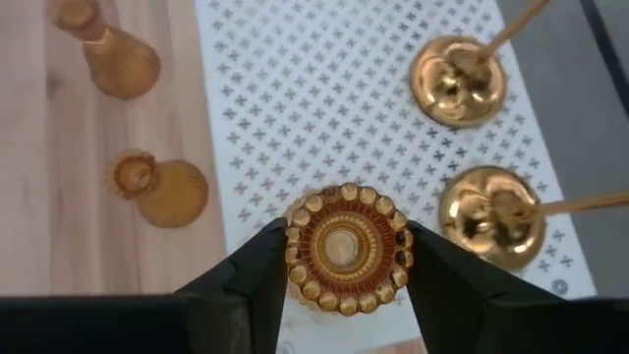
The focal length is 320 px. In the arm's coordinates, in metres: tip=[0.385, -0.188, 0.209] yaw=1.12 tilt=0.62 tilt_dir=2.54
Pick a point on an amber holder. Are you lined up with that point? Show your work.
Amber holder: pixel (344, 249)
Going straight down, the gripper lands at: (345, 232)
Offset right in the image ≈ -0.003 m
Offset up in the image ≈ -0.006 m
Image right, in the arm's axes = (cos(yaw), sin(yaw)) = (cos(1.12), sin(1.12)) = (0.436, 0.900)
Image up, in the arm's axes = (-sin(yaw), cos(yaw)) = (-0.900, 0.436)
Move = offset right · image right + offset up · image up = -0.003 · (0.436, 0.900) + (-0.006) · (-0.900, 0.436) = (0.004, -0.005) m
New position = tip + move = (0.385, -0.188) + (0.004, -0.005) = (0.389, -0.193) m
Distance to move = √(0.004² + (-0.005)²) = 0.006 m
Lined up (within 0.02 m)? 0.006 < 0.02, so yes
